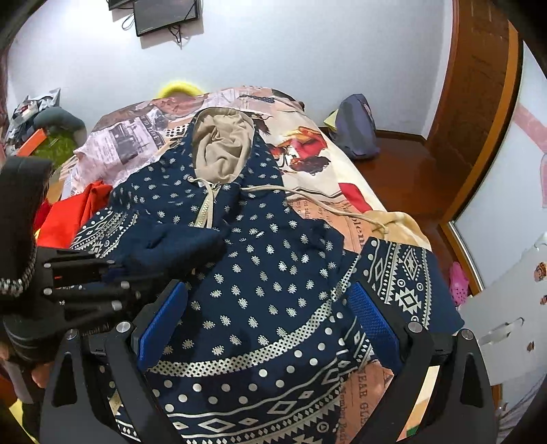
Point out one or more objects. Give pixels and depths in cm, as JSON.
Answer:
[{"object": "grey-blue backpack", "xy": [356, 126], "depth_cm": 118.0}, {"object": "printed newspaper-and-figure quilt", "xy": [137, 143], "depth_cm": 47.3}, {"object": "beige-lined hood", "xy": [223, 146], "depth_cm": 35.3}, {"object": "brown wooden floor", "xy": [403, 178], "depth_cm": 119.1}]

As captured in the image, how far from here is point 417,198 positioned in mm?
1065

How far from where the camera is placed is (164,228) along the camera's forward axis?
0.836 ft

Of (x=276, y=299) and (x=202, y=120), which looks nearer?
(x=276, y=299)

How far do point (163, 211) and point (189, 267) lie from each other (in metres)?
0.101

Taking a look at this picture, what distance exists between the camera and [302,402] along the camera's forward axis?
0.463ft

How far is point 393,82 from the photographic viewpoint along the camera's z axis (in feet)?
3.662

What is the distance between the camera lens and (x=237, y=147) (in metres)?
0.358

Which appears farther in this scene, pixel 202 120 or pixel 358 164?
pixel 358 164

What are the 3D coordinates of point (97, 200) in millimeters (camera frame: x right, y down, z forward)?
(-359, -55, 339)

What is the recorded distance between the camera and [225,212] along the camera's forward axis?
0.271 meters

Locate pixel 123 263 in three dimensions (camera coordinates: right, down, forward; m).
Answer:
(-0.125, 0.033, 0.153)

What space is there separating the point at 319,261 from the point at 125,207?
0.321m

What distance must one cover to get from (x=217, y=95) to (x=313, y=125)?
1.098 feet

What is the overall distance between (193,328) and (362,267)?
0.641 ft

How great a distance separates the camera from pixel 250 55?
97.4 centimetres

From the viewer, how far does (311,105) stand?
1.288 metres

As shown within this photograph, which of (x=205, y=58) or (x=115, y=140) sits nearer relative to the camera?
(x=115, y=140)
